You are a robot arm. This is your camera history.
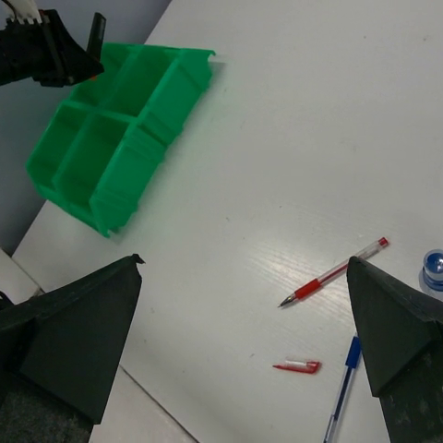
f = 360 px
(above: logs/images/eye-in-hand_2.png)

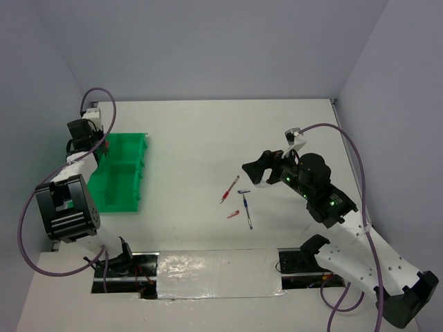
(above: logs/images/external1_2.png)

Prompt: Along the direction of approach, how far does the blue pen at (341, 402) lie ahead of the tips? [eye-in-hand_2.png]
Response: about 0.006 meters

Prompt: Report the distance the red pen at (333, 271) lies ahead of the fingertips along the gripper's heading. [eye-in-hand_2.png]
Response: about 0.127 meters

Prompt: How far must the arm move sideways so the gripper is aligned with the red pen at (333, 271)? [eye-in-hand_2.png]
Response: 0.088 meters right

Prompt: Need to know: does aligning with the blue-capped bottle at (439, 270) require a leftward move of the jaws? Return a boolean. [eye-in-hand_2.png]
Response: false

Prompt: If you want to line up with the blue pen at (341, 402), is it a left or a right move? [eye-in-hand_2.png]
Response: right

